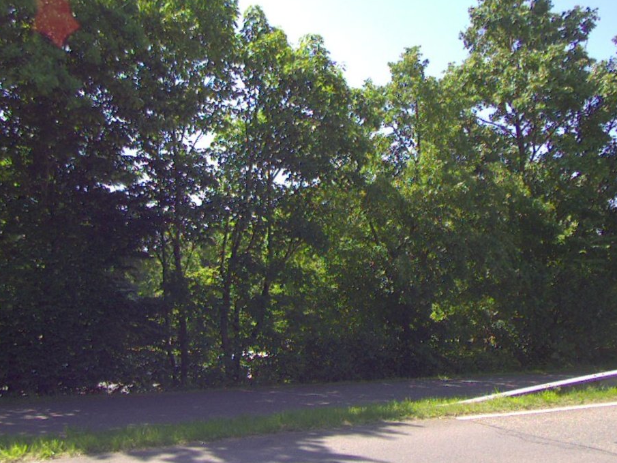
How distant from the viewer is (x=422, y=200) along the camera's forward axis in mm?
17063

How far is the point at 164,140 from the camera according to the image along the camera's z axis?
547 inches

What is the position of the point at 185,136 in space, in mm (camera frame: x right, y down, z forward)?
(-2556, -1891, 13837)

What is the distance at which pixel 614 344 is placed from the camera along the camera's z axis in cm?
2185

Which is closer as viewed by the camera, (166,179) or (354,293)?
(166,179)

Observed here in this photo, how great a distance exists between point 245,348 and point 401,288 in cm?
426

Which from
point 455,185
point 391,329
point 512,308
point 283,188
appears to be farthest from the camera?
point 512,308

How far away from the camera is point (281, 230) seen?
1388 centimetres

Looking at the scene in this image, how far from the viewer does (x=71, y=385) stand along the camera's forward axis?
11.6 metres

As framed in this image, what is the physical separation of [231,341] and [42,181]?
5467 millimetres

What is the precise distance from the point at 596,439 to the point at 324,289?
381 inches

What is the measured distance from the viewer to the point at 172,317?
14406mm

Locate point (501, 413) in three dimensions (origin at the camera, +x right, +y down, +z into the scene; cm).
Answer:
(225, 208, 826)

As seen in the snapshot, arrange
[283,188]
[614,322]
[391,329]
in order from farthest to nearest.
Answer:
[614,322]
[391,329]
[283,188]

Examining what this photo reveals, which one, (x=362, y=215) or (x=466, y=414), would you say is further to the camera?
(x=362, y=215)

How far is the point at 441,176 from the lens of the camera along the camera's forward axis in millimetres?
16825

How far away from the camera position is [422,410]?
8237mm

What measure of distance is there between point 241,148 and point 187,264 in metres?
3.30

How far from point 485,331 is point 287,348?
7459 mm

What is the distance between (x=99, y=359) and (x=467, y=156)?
1092 cm

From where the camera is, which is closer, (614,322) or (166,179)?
(166,179)

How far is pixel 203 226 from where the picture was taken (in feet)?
39.5

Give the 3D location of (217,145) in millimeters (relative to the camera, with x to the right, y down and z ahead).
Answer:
(-2134, -1897, 15543)
